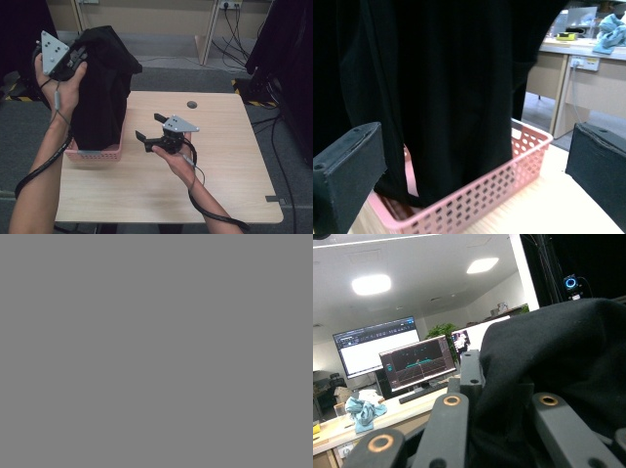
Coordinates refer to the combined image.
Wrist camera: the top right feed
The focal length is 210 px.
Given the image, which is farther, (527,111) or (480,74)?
(527,111)

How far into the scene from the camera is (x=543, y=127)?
77.92 inches

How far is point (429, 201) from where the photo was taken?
10.81 inches

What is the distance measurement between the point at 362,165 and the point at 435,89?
15.7cm

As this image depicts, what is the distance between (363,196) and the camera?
0.076 meters

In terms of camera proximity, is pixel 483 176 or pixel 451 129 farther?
pixel 483 176

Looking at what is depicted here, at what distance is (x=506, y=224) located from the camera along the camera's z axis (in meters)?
0.302

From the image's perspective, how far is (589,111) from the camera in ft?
6.528

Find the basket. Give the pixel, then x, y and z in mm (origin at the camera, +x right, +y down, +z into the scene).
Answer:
[504,180], at (50, 92, 313)

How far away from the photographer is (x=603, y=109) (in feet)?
4.800

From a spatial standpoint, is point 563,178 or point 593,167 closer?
point 593,167

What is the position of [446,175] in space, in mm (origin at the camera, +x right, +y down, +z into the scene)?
(-29, 73, 264)

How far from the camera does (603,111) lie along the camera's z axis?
4.812ft

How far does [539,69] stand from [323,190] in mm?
1806

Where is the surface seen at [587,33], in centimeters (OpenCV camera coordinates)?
(259.4, -184.9, 484.2)

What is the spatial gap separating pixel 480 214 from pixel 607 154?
262 mm

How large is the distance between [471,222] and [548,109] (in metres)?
2.240

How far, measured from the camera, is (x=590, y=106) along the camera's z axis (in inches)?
59.71

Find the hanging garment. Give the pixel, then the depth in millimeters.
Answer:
[445,88], 231 millimeters
